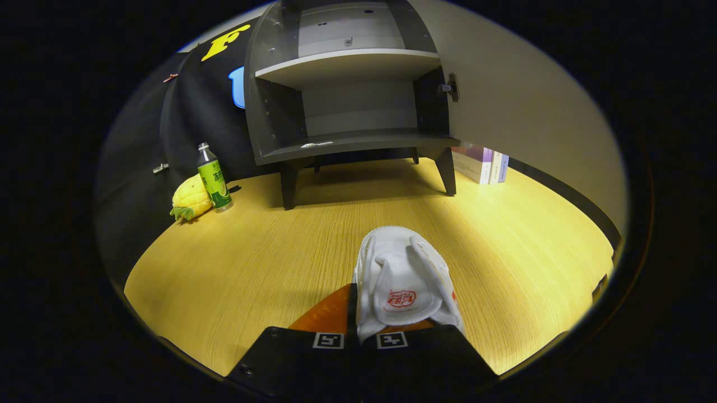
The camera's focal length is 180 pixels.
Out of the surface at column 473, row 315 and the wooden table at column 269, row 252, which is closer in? The surface at column 473, row 315
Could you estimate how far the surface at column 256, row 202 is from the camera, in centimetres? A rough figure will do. 41 cm
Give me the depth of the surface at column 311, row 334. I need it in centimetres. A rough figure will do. 6 cm
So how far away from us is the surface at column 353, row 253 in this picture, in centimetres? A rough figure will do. 23 cm
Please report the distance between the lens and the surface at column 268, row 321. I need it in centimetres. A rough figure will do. 13 cm
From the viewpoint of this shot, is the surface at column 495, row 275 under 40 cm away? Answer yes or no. Yes
